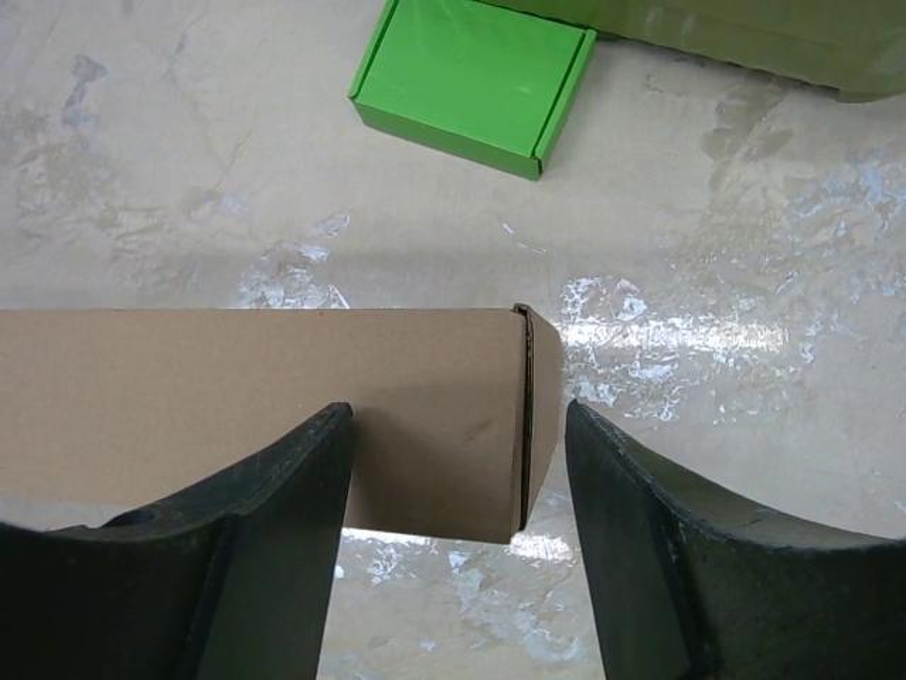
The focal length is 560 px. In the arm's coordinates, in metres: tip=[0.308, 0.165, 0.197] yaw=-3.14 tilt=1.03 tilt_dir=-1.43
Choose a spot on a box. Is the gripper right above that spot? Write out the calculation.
Box: at (285, 403)
Where the gripper would land: (459, 415)
Offset right in the picture ~ -0.051 m
Offset up in the picture ~ 0.004 m
Picture right, in the arm's axes = (cos(yaw), sin(yaw)) = (cos(-3.14), sin(-3.14)) = (-1.000, -0.002)
Picture up, in the arm's axes = (-sin(yaw), cos(yaw)) = (0.002, -1.000)
Move = offset right * picture right + offset up * picture up = -0.051 * (-1.000, -0.002) + 0.004 * (0.002, -1.000) = (0.051, -0.004) m
Goal = tip + move = (0.308, 0.165) + (0.051, -0.004) = (0.359, 0.161) m
Distance to move = sqrt(0.051**2 + (-0.004)**2) = 0.051 m
Lined up (within 0.02 m)? 0.051 >= 0.02, so no
